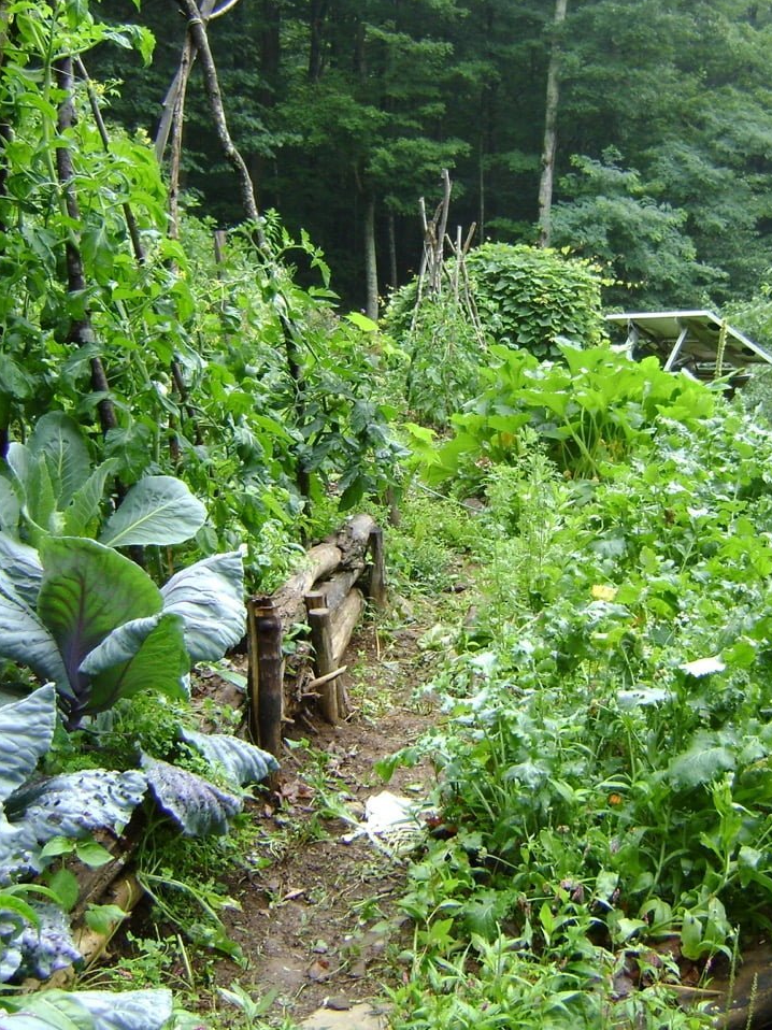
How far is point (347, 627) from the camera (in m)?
4.00
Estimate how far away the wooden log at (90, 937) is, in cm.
211.5
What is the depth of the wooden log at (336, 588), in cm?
394.1
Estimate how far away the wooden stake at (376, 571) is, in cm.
450.4
